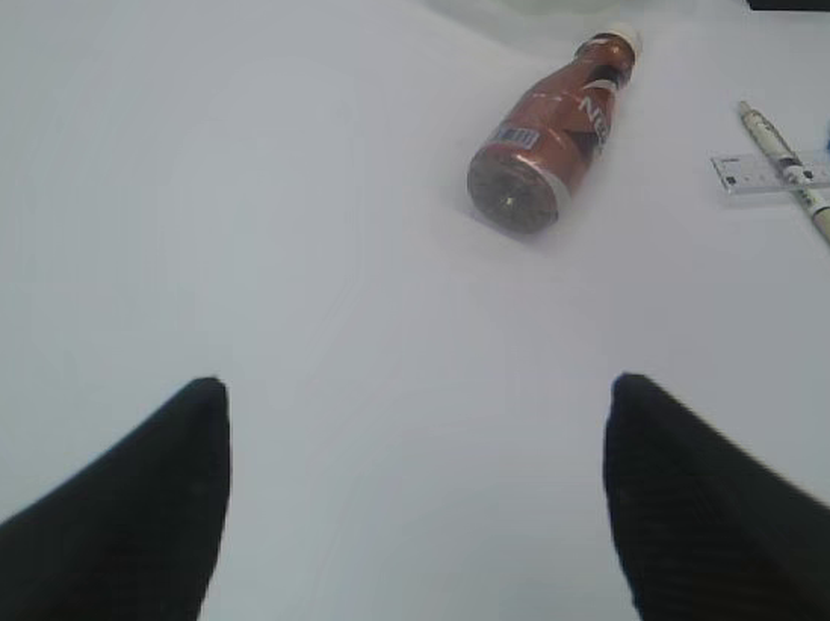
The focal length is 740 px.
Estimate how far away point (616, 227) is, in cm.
43.1
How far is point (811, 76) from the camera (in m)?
0.52
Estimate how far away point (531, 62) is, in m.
0.52
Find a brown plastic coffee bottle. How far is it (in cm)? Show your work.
Location: (538, 156)
Endpoints: (523, 97), (599, 150)
Size in pixels = √((599 - 523)² + (150 - 97)²) = 93 px
Actual size ≈ 5.1 cm
Distance from the camera = focal length × actual size / size in pixels = 740 × 5.1 / 93 = 40.6 cm
